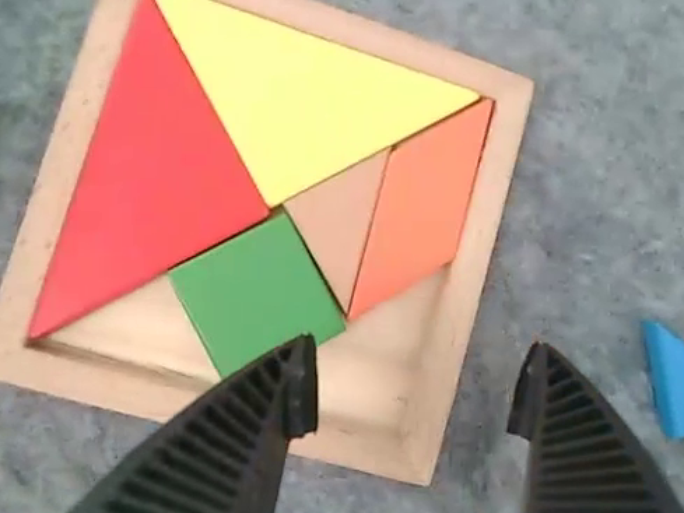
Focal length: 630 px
Q1. Estimate depth: the tray at (498, 196). Measure in metres.
A1. approximately 0.187 metres

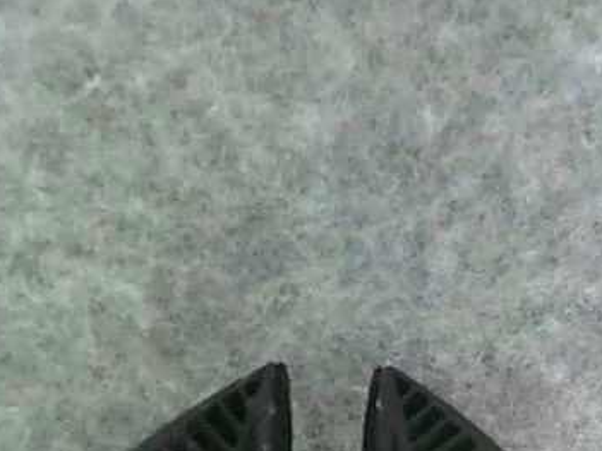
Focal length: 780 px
Q2. Estimate depth: the counter at (302, 64). Measure in metres.
A2. approximately 0.127 metres

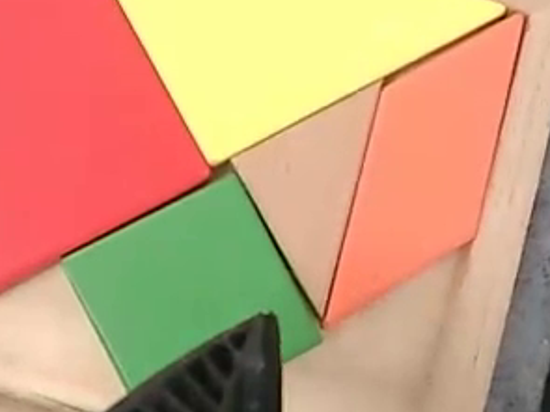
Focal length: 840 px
Q3. Estimate depth: the surface at (230, 79). Measure in metres.
A3. approximately 0.169 metres

